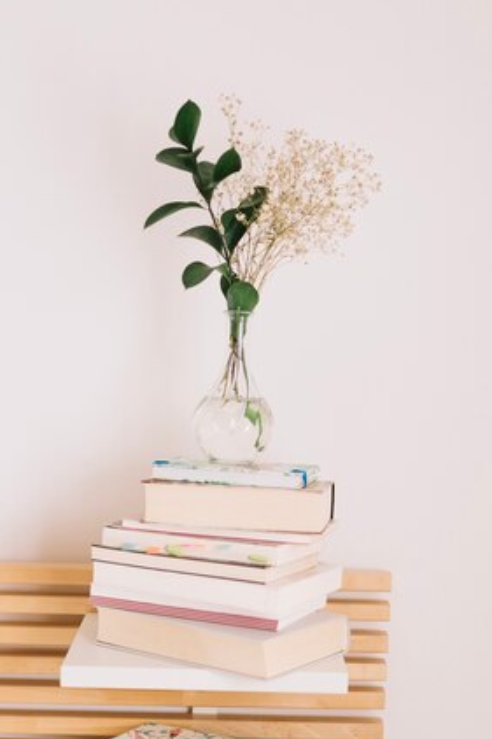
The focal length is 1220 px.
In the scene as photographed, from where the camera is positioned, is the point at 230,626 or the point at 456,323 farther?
the point at 456,323

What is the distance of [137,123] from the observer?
6.74 feet

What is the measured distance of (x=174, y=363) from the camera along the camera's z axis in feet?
6.71

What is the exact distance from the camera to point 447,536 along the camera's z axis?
6.74 ft

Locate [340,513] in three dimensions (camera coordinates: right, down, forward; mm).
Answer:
(159, 243, 2049)

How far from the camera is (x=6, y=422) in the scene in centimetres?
205

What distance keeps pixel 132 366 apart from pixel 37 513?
0.29 meters

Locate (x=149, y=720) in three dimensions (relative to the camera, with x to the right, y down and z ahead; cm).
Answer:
(-15, 56, 196)

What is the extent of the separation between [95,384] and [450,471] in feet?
2.02

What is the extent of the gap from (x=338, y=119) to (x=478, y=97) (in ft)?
0.80

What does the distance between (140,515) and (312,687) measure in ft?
1.83

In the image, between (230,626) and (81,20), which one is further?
(81,20)

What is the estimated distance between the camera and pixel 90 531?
2.05 m

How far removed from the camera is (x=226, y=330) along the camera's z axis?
6.70ft

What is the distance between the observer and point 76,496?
2046mm

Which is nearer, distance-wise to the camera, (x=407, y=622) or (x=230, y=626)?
(x=230, y=626)

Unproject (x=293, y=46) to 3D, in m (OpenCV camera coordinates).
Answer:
(0.08, -0.54, 2.06)

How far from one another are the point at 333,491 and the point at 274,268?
39cm

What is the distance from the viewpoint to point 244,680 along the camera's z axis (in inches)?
62.7

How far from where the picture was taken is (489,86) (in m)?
2.07

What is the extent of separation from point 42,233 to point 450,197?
27.1 inches
